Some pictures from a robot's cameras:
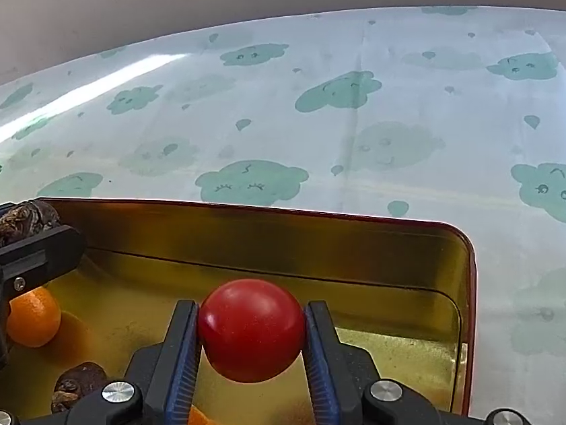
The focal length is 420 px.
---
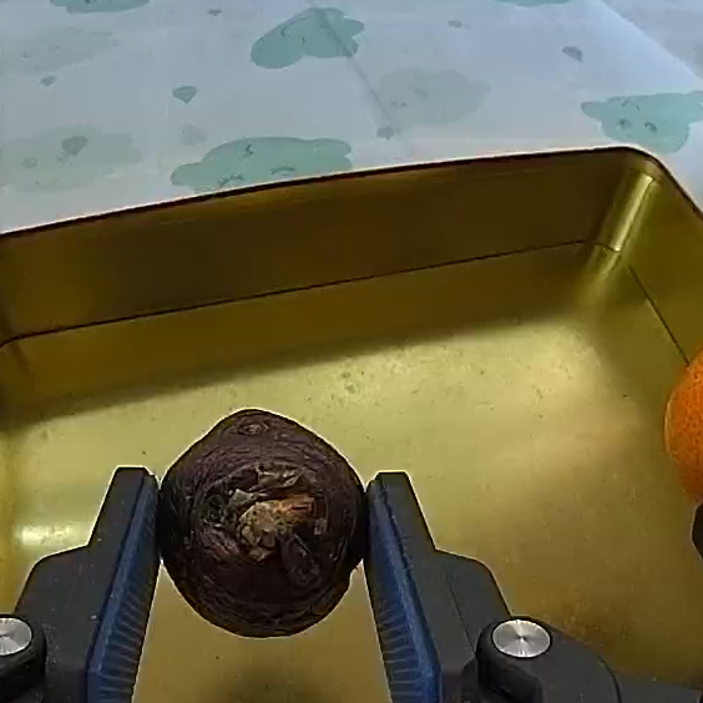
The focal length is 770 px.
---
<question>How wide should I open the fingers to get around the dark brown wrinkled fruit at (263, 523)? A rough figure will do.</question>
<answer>roughly 3 cm</answer>
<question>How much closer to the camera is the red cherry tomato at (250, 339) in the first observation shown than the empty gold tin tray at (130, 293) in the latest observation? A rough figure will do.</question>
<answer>15 cm</answer>
